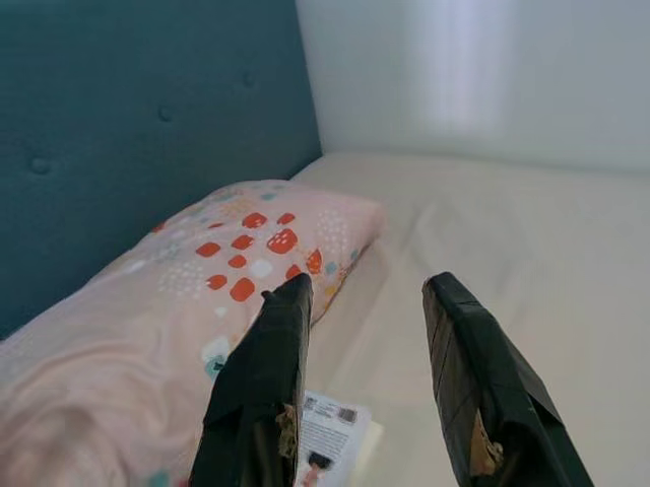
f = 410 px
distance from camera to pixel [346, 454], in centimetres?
approximately 39.1 centimetres
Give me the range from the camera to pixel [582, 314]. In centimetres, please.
approximately 49.4 centimetres
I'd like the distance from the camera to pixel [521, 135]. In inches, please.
approximately 32.0 inches
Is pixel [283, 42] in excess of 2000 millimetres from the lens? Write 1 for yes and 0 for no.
0
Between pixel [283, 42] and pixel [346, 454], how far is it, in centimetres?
approximately 82.3 centimetres
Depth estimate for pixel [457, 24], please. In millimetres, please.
approximately 777 millimetres
